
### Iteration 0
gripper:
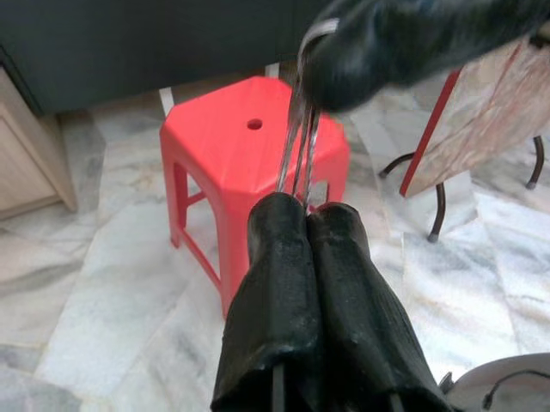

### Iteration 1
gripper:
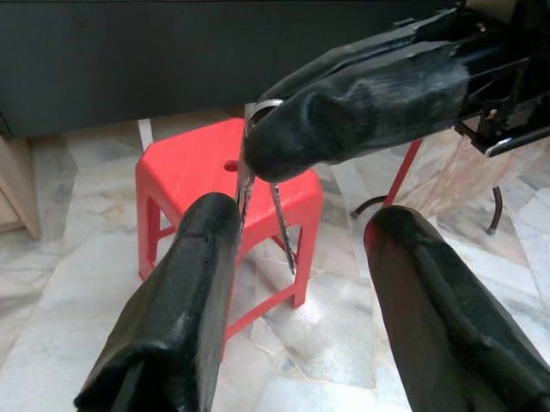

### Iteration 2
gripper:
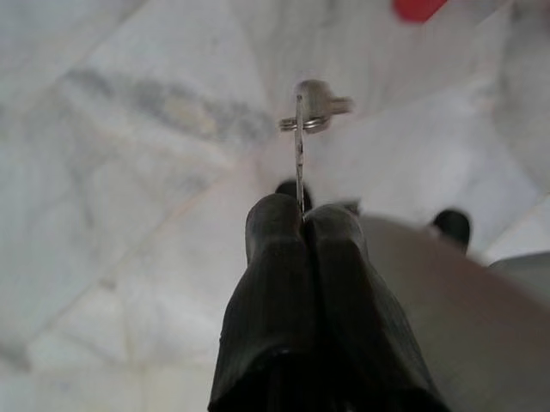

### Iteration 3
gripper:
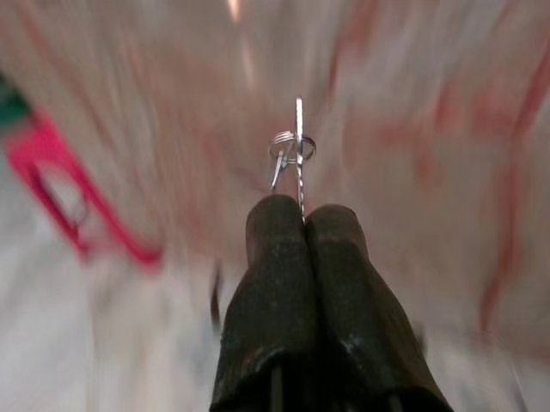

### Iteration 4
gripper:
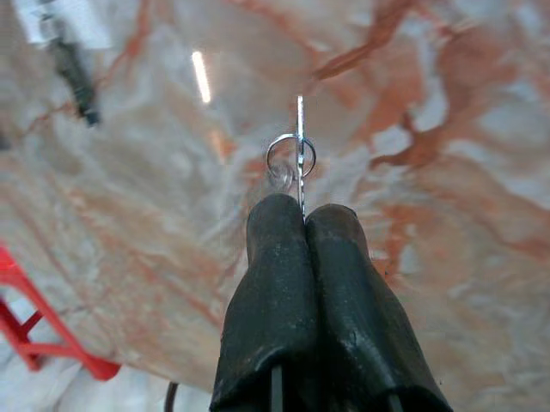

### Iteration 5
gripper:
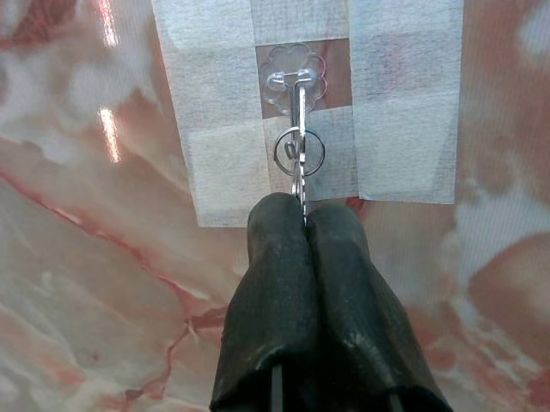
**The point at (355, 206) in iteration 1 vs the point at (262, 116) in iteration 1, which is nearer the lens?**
the point at (262, 116) in iteration 1

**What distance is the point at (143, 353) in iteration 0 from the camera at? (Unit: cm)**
77.0 cm

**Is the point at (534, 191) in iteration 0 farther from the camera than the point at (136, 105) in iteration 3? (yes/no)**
yes

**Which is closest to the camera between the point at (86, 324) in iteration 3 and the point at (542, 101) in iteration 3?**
the point at (542, 101) in iteration 3

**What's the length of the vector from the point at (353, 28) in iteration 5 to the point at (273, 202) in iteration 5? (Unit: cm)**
6.0 cm

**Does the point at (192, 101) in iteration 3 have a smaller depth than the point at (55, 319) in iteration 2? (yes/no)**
yes

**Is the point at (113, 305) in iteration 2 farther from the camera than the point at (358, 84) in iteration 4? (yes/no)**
yes

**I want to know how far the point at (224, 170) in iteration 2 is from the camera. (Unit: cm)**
60.6 cm

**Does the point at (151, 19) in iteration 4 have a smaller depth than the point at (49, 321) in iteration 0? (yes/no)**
yes

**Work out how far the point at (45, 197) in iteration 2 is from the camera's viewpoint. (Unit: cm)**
61.8 cm

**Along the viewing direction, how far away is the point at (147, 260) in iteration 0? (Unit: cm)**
89.2 cm

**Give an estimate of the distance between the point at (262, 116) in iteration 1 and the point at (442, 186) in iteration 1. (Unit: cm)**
83.3 cm

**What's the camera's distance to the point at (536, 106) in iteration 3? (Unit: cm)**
24.3 cm

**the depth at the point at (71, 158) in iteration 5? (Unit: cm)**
14.8 cm

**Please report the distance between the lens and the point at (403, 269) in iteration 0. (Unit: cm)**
93.6 cm

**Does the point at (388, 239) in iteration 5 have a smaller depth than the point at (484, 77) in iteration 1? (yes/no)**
no

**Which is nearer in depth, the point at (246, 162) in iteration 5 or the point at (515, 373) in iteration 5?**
the point at (246, 162) in iteration 5

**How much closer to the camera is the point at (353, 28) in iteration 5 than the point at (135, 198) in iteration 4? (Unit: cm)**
30.1 cm

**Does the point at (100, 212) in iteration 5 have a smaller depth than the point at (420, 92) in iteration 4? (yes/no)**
yes

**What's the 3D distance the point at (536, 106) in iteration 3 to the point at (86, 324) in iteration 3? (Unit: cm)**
109.4 cm

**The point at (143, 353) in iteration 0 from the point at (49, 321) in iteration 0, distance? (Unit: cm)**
23.1 cm

